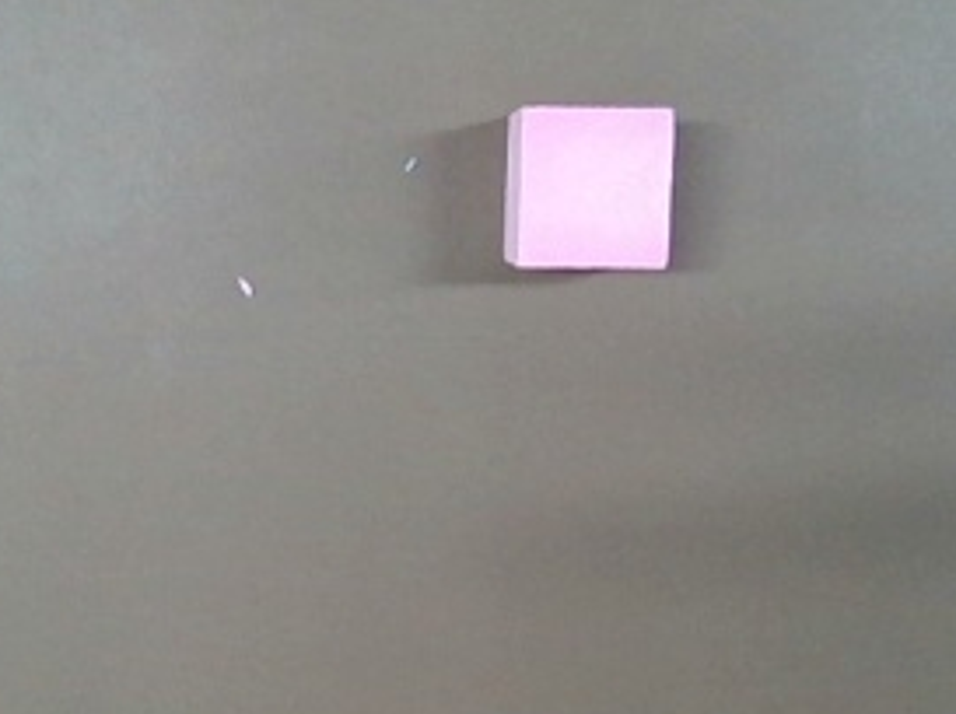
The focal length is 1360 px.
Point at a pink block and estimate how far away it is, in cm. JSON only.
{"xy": [593, 169], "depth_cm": 53.1}
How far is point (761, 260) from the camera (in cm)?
59.3
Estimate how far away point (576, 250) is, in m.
0.535
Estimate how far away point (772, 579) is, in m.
0.608
